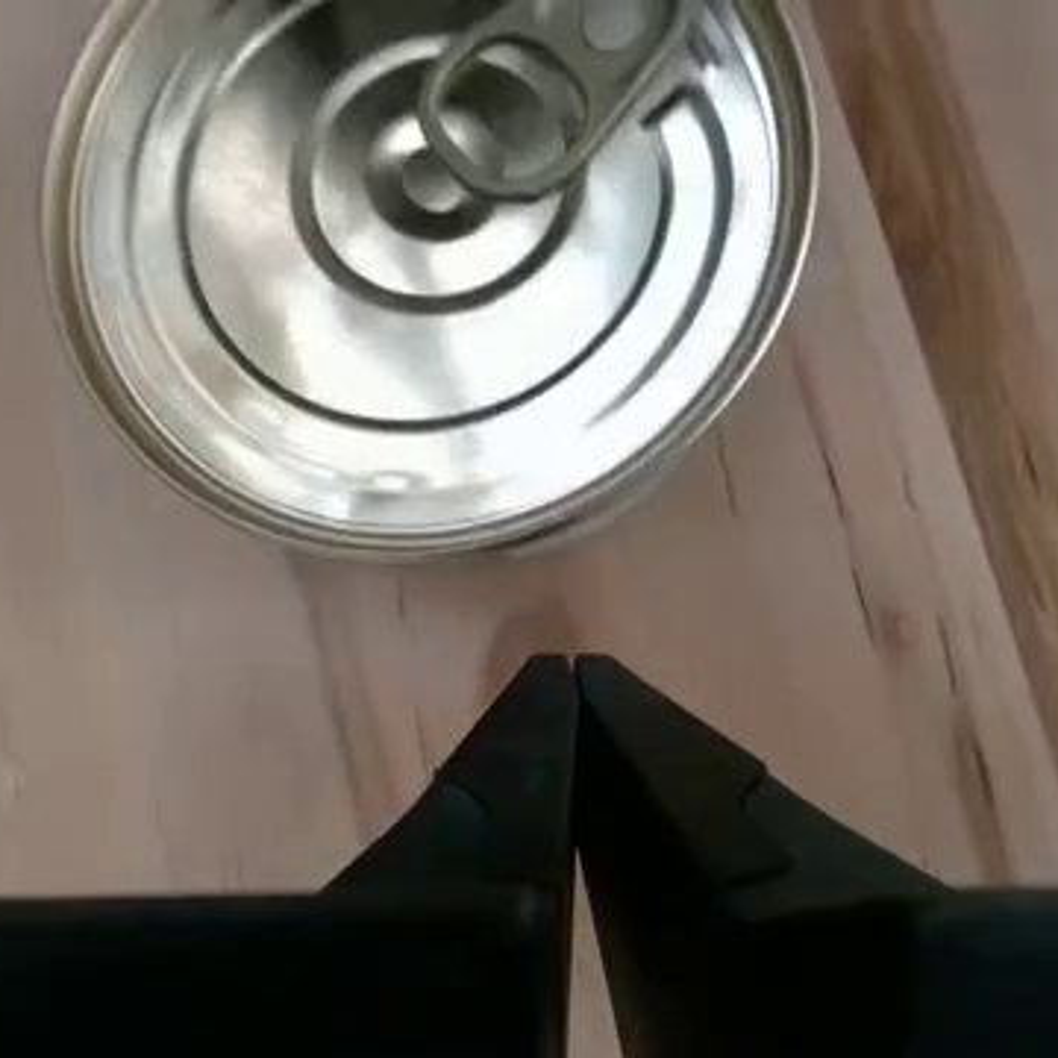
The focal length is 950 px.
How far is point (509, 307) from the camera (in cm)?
12.2
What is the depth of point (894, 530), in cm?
13.3
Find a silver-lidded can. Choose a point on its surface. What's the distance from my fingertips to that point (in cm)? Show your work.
Where the fingertips would meet: pixel (583, 690), depth ≈ 10.9 cm
Silver-lidded can: pixel (409, 365), depth ≈ 12.1 cm
Forward = object depth - fingertip depth = 12.1 - 10.9 = 1.2 cm
Right of the fingertips ≈ -2.1 cm
Down from the fingertips ≈ -3.9 cm
Straight-line distance = sqrt(forward^2 + right^2 + down^2) = sqrt(1.2^2 + (-2.1)^2 + (-3.9)^2) = 4.6 cm
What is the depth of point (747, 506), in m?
0.136
